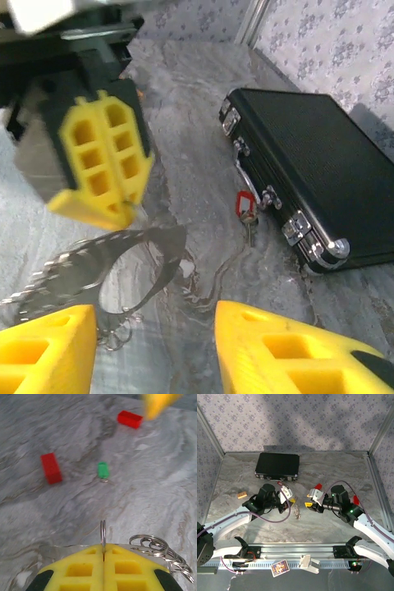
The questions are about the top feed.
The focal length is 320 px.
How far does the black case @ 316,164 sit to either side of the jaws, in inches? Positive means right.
+8.3

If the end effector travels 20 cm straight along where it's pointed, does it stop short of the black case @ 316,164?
Yes.

